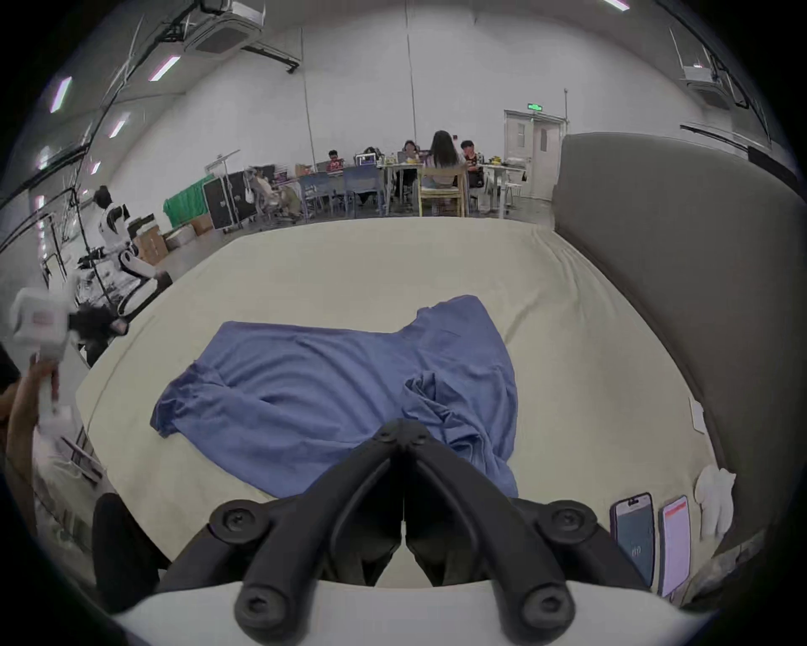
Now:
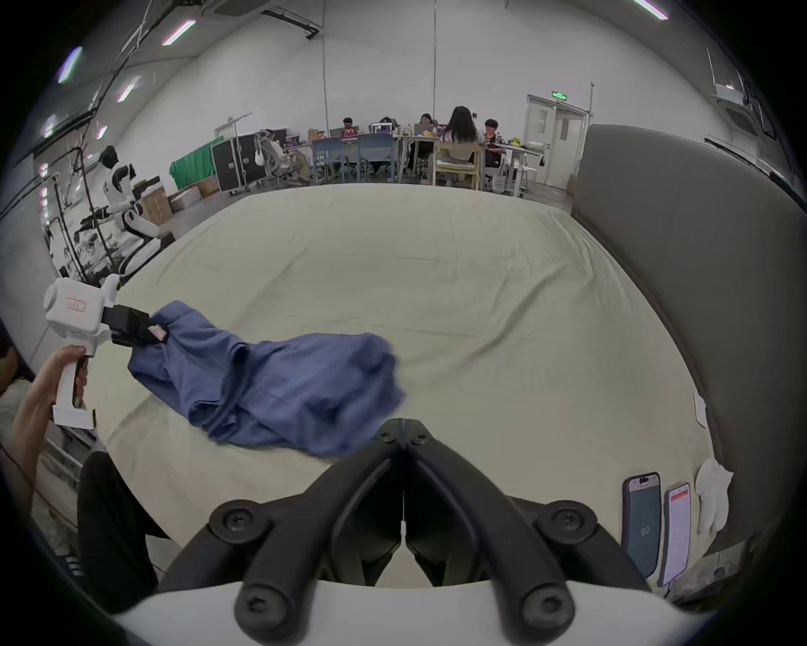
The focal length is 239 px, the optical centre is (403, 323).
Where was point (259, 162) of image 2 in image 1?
[249, 199]
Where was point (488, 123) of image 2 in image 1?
[464, 144]
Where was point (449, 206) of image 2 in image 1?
[432, 237]
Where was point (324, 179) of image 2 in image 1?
[314, 213]
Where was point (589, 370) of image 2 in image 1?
[575, 394]
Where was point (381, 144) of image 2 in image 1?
[367, 175]
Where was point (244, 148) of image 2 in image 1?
[235, 185]
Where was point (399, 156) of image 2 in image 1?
[386, 185]
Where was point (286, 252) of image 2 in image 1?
[276, 299]
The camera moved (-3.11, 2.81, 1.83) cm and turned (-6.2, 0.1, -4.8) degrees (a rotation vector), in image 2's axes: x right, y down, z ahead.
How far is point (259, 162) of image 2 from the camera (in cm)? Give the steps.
Same point in image 1: (249, 199)
Lens distortion: too large to triangulate
Depth by eye: about 280.1 cm
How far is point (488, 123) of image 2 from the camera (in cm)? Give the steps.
Same point in image 1: (464, 144)
Lens distortion: too large to triangulate
Depth by eye: about 291.7 cm
